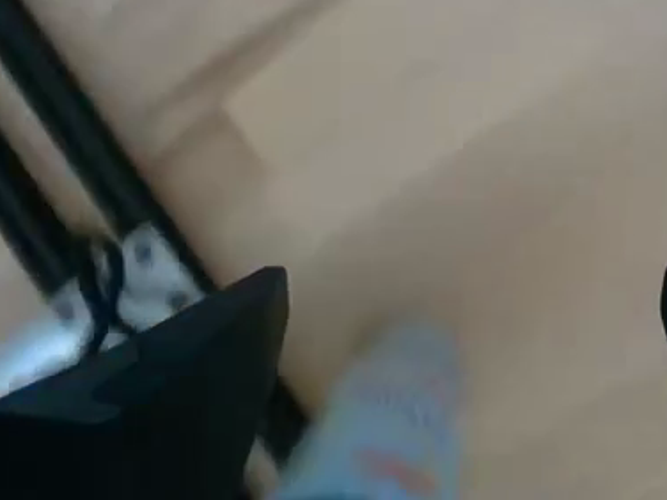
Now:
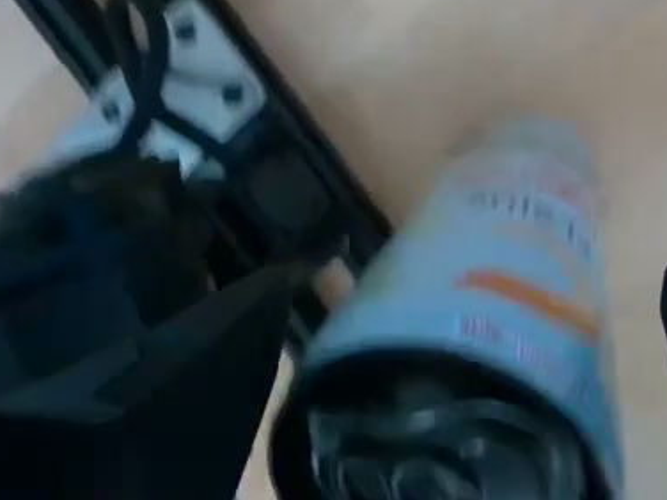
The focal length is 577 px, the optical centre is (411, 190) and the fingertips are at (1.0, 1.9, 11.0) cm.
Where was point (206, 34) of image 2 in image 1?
[160, 255]
